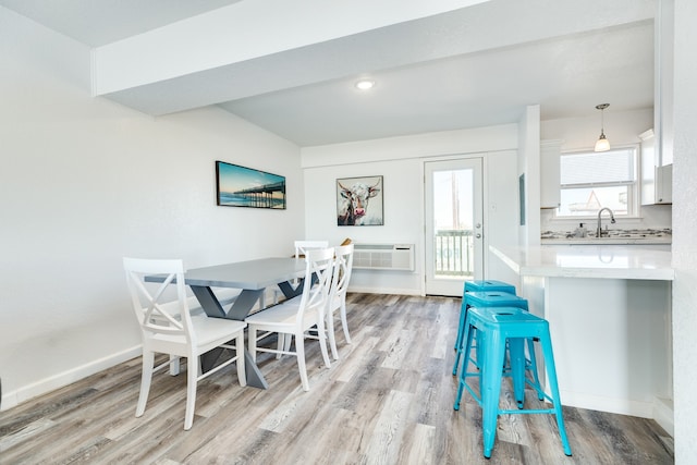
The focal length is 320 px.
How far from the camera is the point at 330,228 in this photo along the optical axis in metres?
5.13

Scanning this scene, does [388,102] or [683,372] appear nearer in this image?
[683,372]

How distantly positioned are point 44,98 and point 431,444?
3088mm

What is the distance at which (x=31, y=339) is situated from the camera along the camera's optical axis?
6.57 ft

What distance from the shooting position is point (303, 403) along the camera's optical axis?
1.89 meters

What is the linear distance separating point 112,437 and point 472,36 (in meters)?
2.77

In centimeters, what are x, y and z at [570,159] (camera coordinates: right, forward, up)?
(283, 407, 93)

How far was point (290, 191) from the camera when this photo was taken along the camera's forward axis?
4828 mm

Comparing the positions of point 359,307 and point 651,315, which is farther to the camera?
point 359,307

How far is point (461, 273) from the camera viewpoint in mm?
4453

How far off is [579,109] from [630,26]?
1.77m

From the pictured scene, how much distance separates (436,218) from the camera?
459cm

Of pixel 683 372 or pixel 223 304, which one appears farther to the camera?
pixel 223 304

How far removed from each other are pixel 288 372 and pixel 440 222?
309 centimetres

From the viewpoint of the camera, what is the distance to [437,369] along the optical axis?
90.1 inches

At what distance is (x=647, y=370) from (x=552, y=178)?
2627 millimetres

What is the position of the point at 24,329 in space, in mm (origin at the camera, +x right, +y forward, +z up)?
(-2009, 1979, -601)

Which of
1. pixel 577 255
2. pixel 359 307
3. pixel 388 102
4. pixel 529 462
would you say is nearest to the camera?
pixel 529 462

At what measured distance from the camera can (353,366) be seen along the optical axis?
237 cm

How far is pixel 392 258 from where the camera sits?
4.61m

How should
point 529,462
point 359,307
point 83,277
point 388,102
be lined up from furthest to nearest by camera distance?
point 359,307 → point 388,102 → point 83,277 → point 529,462

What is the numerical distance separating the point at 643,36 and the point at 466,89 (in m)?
1.23

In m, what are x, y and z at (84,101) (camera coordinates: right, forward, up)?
(-1.90, 2.29, 0.94)
